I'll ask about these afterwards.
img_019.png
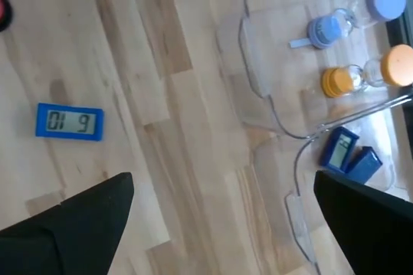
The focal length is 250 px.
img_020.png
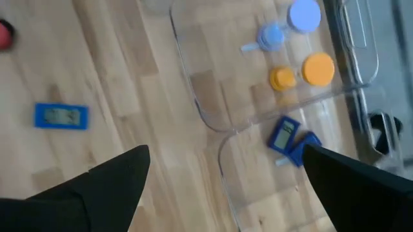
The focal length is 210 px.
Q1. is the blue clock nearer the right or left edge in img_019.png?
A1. left

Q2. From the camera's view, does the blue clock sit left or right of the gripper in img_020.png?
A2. left

